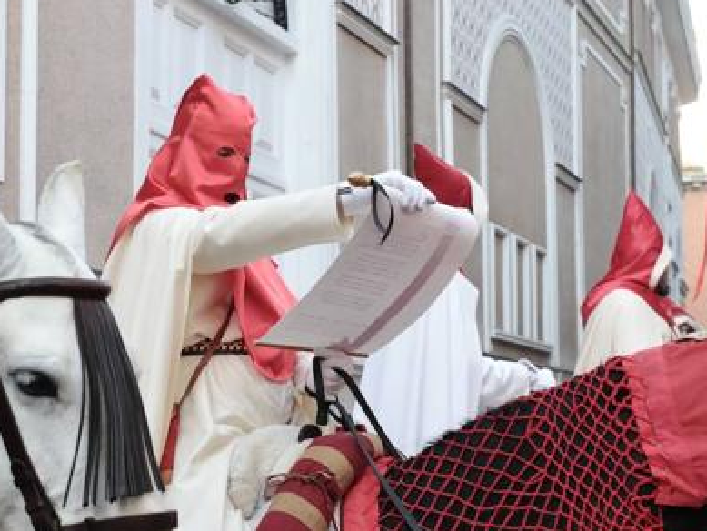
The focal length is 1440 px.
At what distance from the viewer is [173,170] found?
385cm

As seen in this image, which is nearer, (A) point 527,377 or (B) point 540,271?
(A) point 527,377

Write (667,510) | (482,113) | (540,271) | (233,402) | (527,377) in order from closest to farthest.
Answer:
(667,510)
(233,402)
(527,377)
(482,113)
(540,271)

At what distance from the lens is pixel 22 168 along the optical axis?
21.0 ft

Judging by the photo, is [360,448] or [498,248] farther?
[498,248]

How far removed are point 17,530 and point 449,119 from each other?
34.6 ft

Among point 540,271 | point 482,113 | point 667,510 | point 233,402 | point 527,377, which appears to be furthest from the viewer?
point 540,271

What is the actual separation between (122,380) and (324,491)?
81 cm

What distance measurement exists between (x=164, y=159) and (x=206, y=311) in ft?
1.55

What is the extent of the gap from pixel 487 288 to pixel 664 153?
18.0 m

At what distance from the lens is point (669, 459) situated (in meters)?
2.97

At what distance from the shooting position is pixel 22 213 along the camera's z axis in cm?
638

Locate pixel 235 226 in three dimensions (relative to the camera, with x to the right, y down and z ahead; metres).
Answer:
(-0.27, -0.09, 3.32)

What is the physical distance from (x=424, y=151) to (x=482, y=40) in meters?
8.81

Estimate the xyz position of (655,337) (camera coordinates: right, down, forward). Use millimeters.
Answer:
(1313, 313, 6312)

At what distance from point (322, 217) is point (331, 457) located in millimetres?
514

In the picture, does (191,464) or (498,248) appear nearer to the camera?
(191,464)

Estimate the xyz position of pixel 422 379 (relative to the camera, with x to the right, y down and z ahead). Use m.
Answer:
(0.25, 0.42, 5.32)

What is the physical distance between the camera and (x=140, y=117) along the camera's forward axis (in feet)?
24.1

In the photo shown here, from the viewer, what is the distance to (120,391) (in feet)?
7.56

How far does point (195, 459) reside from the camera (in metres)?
3.35

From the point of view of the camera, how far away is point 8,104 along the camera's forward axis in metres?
6.38

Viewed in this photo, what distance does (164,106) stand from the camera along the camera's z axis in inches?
320
